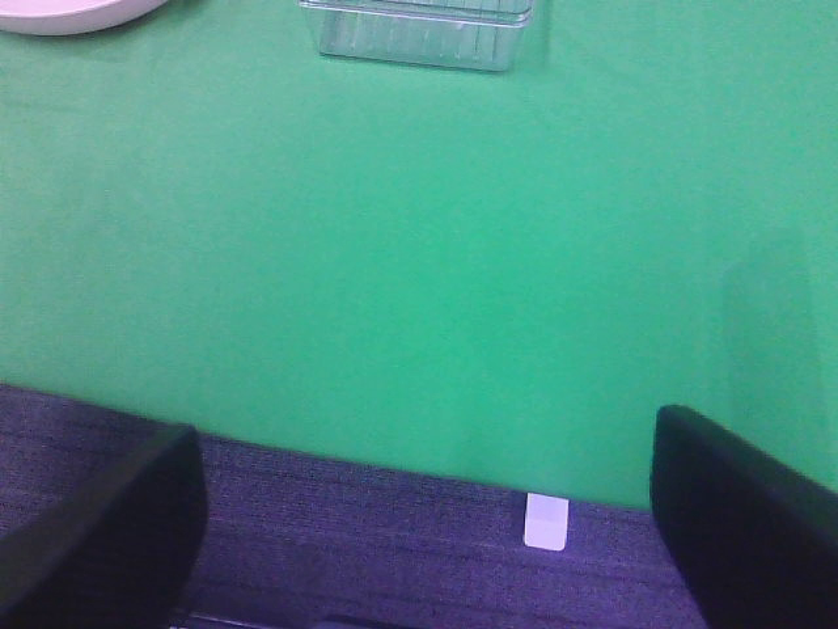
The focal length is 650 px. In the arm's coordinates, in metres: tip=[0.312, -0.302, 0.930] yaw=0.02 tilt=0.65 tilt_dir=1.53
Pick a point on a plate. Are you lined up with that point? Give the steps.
Plate: pixel (80, 22)
Where the gripper would land if lowered vertically: (389, 475)
Error right in the image: about -0.185 m
Error up in the image: about 0.259 m
Image right, in the arm's axes = (cos(yaw), sin(yaw)) = (cos(0.02), sin(0.02)) = (1.000, 0.020)
Image up, in the arm's axes = (-sin(yaw), cos(yaw)) = (-0.020, 1.000)
Move = error right * image right + error up * image up = -0.185 * (1.000, 0.020) + 0.259 * (-0.020, 1.000) = (-0.190, 0.255) m
Goal = tip + move = (0.312, -0.302) + (-0.190, 0.255) = (0.122, -0.047) m
Length of the move = sqrt((-0.190)^2 + 0.255^2) = 0.318 m
Lined up (within 0.02 m)? 0.318 >= 0.02, so no
